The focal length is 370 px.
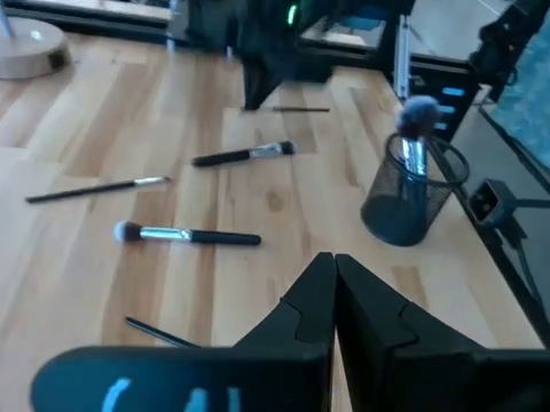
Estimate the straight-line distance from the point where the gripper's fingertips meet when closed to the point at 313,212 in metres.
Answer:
0.326

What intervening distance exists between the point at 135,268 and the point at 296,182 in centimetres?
21.2

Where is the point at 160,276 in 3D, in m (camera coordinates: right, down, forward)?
(-0.103, 0.065, 0.348)

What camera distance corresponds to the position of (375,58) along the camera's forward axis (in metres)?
0.742

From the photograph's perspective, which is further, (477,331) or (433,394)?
(477,331)

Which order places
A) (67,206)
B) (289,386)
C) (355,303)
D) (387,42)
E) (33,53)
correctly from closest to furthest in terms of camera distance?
(289,386), (355,303), (67,206), (33,53), (387,42)

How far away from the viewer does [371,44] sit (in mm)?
784

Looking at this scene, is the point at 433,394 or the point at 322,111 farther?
the point at 322,111

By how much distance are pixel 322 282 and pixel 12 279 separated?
0.342m

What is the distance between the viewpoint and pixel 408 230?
15.60 inches

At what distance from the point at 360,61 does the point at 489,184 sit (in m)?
0.428

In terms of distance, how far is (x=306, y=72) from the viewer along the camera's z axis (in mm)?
403

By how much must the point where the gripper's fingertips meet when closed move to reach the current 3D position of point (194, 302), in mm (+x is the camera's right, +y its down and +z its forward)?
(-90, 65, 225)

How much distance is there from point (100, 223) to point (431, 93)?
2.300ft

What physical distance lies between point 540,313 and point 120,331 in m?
0.405

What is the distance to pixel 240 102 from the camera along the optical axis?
1.929ft

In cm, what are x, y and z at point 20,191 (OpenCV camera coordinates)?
(-26.1, -1.5, 40.1)

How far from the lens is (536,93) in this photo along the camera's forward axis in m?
2.244

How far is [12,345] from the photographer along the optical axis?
29.2cm

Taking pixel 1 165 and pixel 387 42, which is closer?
pixel 1 165

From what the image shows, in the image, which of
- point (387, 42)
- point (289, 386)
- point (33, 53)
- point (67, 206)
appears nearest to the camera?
point (289, 386)

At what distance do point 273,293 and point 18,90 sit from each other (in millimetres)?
459

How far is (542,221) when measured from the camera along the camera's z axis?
1.766 meters

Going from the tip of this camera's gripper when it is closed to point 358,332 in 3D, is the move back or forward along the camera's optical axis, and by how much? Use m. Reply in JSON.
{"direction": "back", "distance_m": 0.031}

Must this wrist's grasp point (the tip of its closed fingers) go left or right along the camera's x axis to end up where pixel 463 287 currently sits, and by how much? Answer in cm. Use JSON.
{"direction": "right", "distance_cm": 18.1}

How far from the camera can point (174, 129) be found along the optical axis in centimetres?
51.4

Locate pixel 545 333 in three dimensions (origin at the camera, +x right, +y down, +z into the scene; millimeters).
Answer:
(272, 128, 347)
